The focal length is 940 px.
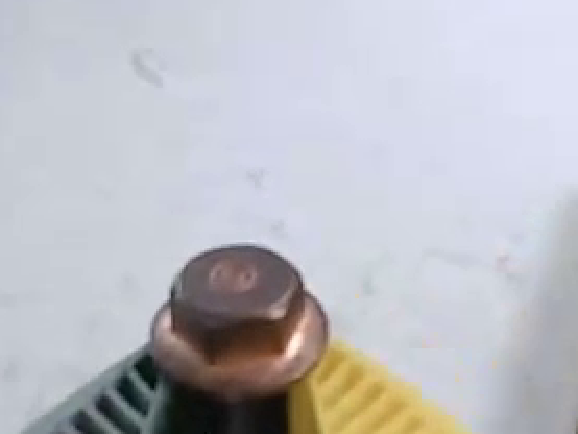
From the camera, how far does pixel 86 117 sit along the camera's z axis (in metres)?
0.459

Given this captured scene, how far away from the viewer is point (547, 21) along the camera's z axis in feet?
2.046

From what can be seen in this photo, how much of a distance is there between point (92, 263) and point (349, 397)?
305mm

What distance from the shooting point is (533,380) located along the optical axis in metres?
0.412

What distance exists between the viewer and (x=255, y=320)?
116 millimetres

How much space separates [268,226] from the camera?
1.424 feet

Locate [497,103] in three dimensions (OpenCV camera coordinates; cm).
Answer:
(12.3, -6.7, 55.0)

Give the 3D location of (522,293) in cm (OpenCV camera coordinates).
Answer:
(11.1, 3.6, 45.0)

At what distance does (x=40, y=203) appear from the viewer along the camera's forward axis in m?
0.420

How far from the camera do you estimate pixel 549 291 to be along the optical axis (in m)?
0.454

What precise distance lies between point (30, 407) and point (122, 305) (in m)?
0.057

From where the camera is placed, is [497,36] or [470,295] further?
[497,36]

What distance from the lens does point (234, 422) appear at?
12.0 centimetres

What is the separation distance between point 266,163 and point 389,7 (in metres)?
0.186

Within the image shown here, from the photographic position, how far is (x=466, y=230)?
1.545 ft

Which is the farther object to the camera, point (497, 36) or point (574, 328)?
point (497, 36)

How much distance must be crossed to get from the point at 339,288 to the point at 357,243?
0.105 feet

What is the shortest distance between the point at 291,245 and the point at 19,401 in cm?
13.8

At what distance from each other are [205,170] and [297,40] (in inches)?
5.05

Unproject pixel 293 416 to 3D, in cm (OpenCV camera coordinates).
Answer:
(0.1, 2.5, 12.0)
